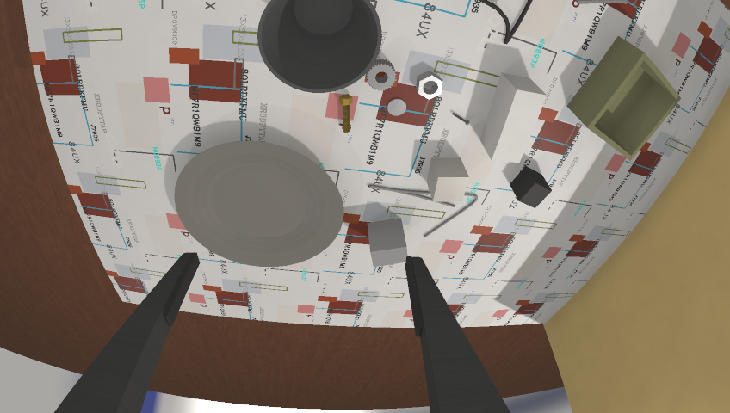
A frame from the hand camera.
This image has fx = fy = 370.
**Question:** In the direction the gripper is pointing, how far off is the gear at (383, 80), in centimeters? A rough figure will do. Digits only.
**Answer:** 29

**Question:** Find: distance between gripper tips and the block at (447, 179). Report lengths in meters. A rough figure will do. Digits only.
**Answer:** 0.34

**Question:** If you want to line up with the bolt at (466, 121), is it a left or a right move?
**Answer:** right

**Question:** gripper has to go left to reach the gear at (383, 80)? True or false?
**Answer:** False

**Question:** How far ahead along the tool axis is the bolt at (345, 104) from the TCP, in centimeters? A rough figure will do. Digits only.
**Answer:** 29

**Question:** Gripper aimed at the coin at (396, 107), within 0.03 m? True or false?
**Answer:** False

